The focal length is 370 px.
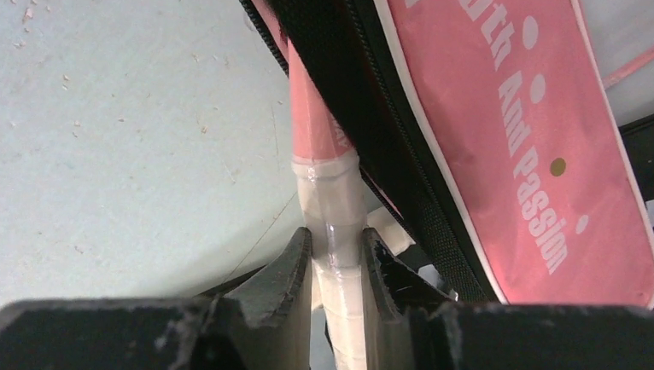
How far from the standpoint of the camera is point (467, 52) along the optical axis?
138mm

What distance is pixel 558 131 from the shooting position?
16.5 centimetres

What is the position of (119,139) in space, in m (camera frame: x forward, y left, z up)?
(0.163, 0.091, 0.020)

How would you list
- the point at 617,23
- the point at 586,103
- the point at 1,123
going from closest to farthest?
1. the point at 1,123
2. the point at 586,103
3. the point at 617,23

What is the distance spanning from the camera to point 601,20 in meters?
0.222

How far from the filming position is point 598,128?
0.177 m

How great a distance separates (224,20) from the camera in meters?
0.163

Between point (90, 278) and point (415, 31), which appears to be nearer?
point (415, 31)

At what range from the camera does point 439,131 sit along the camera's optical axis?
0.136m

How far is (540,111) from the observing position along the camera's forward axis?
15.9cm

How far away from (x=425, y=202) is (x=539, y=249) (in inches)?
2.72

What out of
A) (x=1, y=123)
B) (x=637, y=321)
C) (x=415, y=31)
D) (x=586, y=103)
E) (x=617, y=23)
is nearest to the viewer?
(x=637, y=321)

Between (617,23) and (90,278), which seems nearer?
(90,278)

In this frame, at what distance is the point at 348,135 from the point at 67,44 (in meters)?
0.120

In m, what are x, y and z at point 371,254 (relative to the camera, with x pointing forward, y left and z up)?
(0.109, -0.013, -0.021)

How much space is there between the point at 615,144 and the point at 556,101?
51 millimetres

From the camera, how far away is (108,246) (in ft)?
0.568

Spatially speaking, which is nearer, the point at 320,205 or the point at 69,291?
the point at 320,205

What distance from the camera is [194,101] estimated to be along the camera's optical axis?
0.552 ft

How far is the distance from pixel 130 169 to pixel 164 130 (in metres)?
0.023

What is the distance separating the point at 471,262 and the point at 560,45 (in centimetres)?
10.7

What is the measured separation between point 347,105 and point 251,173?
0.077 meters

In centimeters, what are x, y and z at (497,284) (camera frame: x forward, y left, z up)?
(16.4, -7.8, -4.5)
